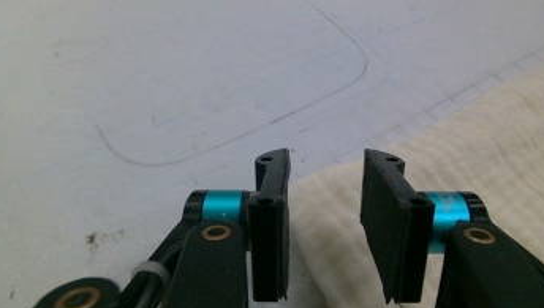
camera-to-spot at pixel x=18, y=48 distance ... 7.3 in
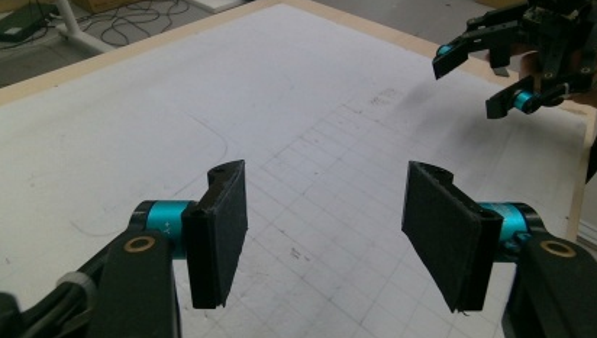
camera-to-spot at pixel x=39, y=28 distance ... 69.1 in
